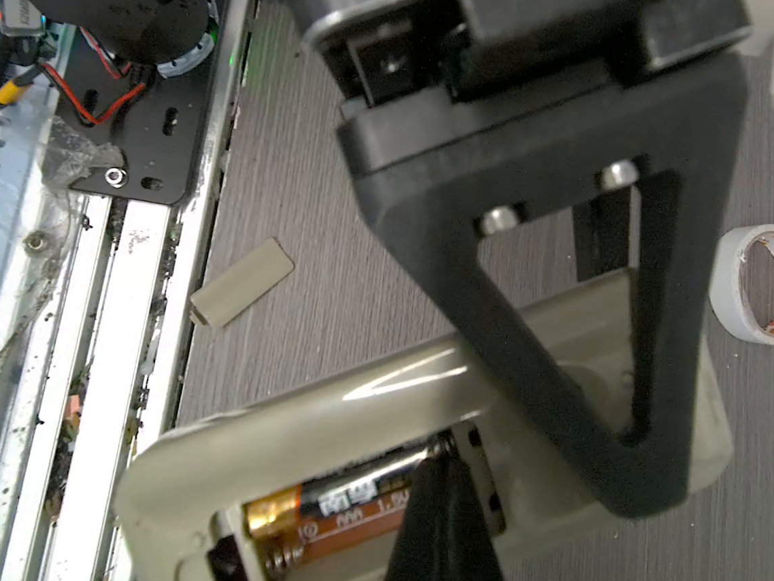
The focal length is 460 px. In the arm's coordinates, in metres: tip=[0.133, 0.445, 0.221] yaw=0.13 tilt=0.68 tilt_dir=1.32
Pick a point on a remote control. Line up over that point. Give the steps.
Remote control: at (315, 420)
Spot straight below the gripper: (342, 359)
Offset right in the picture ≈ -0.025 m
Offset up in the picture ≈ 0.012 m (as if seen from straight overhead; perspective puts the point's pixel below the landing spot)
Picture right, in the arm's axes = (cos(yaw), sin(yaw)) = (cos(0.13), sin(0.13)) = (0.992, 0.130)
Picture up, in the arm's axes = (-sin(yaw), cos(yaw)) = (-0.130, 0.992)
Move = offset right · picture right + offset up · picture up = -0.025 · (0.992, 0.130) + 0.012 · (-0.130, 0.992) = (-0.026, 0.009) m
New position = tip + move = (0.133, 0.445) + (-0.026, 0.009) = (0.107, 0.454) m
Distance to move = √((-0.026)² + 0.009²) = 0.028 m
Lined up already (within 0.02 m)? 0.028 ≥ 0.02, so no
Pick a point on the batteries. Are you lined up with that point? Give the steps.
Batteries: at (343, 501)
Spot straight below the gripper: (342, 359)
Offset right in the picture ≈ -0.018 m
Offset up in the picture ≈ -0.003 m
Picture right, in the arm's axes = (cos(yaw), sin(yaw)) = (cos(0.13), sin(0.13)) = (0.992, 0.130)
Picture up, in the arm's axes = (-sin(yaw), cos(yaw)) = (-0.130, 0.992)
Move = offset right · picture right + offset up · picture up = -0.018 · (0.992, 0.130) + (-0.003) · (-0.130, 0.992) = (-0.017, -0.005) m
New position = tip + move = (0.133, 0.445) + (-0.017, -0.005) = (0.116, 0.440) m
Distance to move = √((-0.017)² + (-0.005)²) = 0.018 m
Lined up (within 0.02 m)? 0.018 < 0.02, so yes
